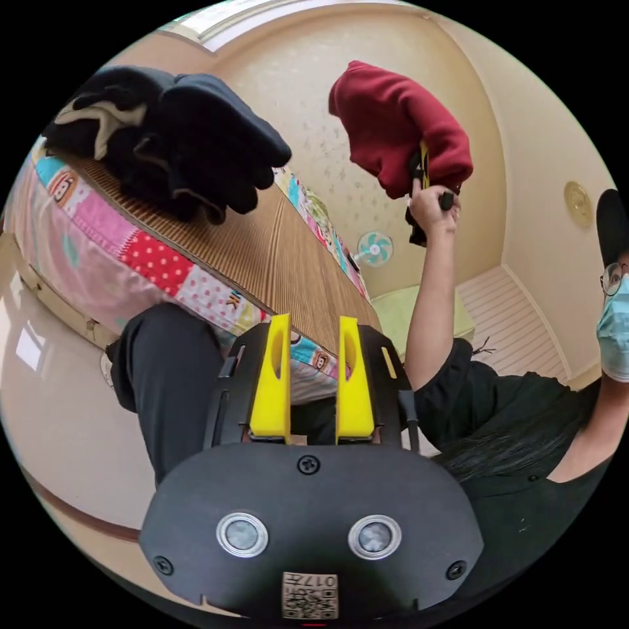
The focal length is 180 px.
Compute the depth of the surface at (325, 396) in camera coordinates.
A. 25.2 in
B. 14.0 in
A. 25.2 in
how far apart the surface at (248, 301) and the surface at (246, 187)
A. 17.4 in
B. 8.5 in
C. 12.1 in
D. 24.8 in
B. 8.5 in
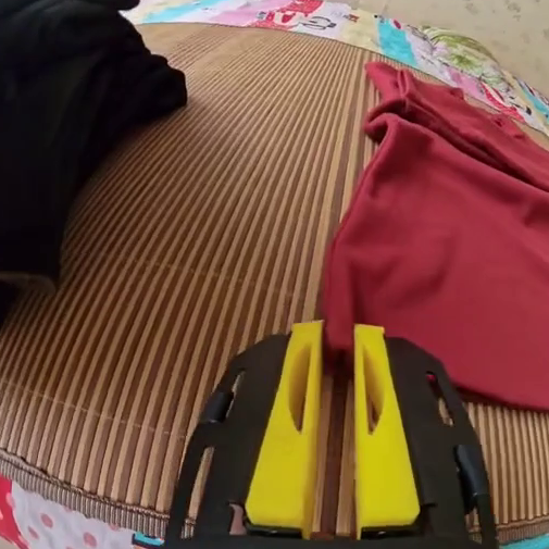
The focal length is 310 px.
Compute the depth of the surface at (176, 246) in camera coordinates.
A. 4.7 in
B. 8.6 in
B. 8.6 in
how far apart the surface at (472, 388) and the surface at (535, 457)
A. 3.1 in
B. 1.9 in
A. 3.1 in
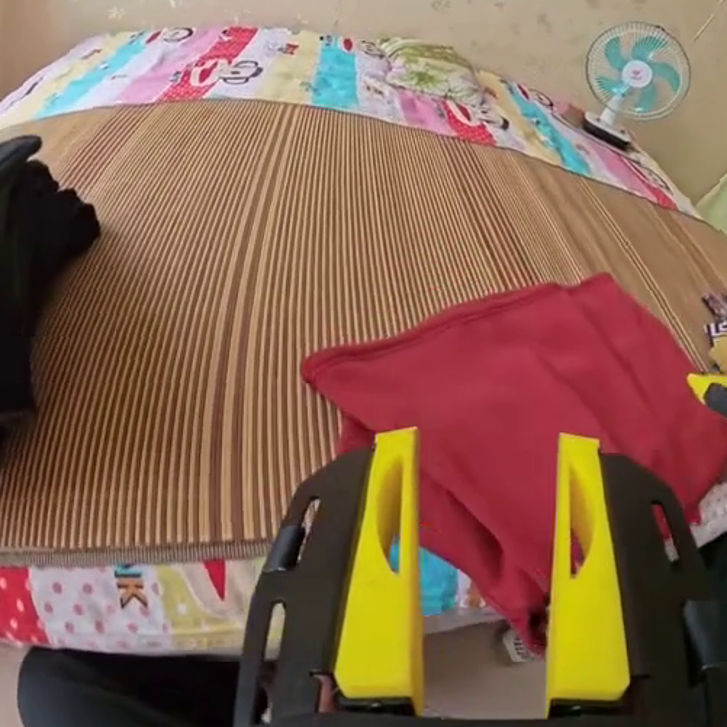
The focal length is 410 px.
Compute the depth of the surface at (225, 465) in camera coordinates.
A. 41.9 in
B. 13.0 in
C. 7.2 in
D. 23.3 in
B. 13.0 in
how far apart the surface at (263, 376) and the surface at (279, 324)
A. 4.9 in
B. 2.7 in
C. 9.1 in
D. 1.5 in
B. 2.7 in
